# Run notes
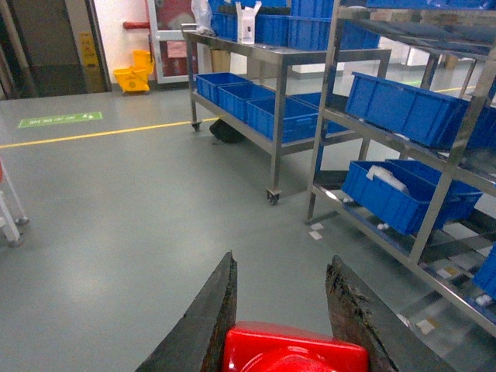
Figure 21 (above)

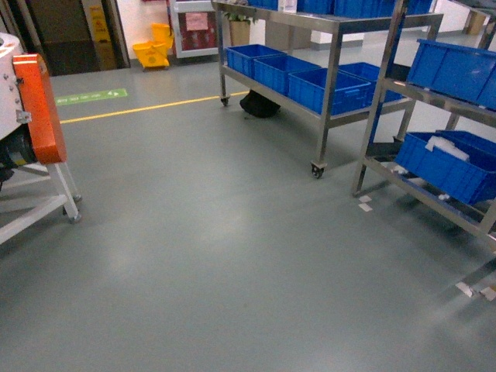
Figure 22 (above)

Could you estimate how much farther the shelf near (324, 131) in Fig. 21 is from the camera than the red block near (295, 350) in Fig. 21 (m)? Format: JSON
{"estimate_m": 1.47}

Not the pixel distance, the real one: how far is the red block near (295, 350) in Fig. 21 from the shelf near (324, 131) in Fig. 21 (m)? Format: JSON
{"estimate_m": 1.54}

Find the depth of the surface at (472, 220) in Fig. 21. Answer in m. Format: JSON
{"estimate_m": 1.67}

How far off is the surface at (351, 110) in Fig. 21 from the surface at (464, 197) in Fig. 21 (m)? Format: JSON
{"estimate_m": 0.73}

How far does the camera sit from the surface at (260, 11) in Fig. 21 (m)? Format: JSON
{"estimate_m": 2.02}

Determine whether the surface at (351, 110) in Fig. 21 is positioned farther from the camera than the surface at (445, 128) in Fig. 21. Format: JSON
{"estimate": true}

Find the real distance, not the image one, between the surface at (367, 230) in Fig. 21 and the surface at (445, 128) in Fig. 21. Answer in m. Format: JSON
{"estimate_m": 0.53}

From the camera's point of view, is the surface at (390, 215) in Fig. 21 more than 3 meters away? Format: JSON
{"estimate": false}

